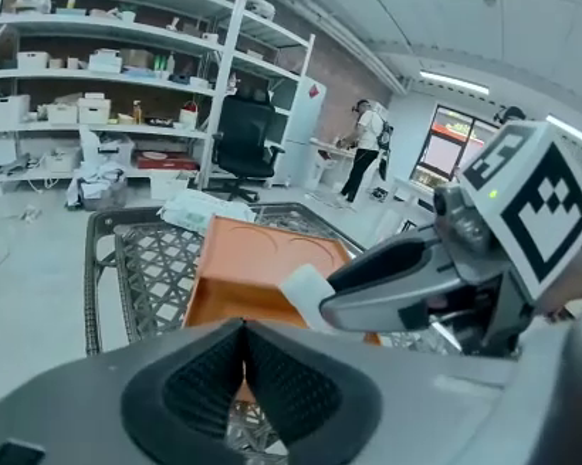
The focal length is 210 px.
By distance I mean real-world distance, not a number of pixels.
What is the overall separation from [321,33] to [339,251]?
3874mm

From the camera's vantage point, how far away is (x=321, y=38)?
2.691 metres

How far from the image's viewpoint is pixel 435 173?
486.3 cm

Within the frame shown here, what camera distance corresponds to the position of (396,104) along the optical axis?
482.1 cm

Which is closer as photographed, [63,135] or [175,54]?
[63,135]

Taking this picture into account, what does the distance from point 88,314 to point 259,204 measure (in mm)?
506

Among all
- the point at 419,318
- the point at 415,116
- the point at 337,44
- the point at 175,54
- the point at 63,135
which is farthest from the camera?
the point at 415,116

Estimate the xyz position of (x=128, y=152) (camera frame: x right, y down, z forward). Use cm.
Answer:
(-130.7, -65.8, 134.1)

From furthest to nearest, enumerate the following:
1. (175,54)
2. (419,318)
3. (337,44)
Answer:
(337,44) → (175,54) → (419,318)

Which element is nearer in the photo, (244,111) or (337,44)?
(244,111)

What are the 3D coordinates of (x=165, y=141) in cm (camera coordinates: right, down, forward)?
(-143.8, -108.4, 206.9)

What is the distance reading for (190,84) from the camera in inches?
61.30

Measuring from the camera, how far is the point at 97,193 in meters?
1.110

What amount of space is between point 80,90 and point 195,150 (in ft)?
4.778

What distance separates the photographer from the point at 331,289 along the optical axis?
17.9 cm

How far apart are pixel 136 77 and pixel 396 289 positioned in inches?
81.20

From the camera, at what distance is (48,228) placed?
33.57 inches

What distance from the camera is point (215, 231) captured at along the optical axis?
1.011ft

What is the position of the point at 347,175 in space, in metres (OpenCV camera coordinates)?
(1.080, -1.065, 4.019)

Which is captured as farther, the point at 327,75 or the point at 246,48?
the point at 327,75

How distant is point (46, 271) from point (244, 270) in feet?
4.329

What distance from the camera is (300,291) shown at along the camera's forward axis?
0.175 m

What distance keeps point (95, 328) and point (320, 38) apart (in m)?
4.086
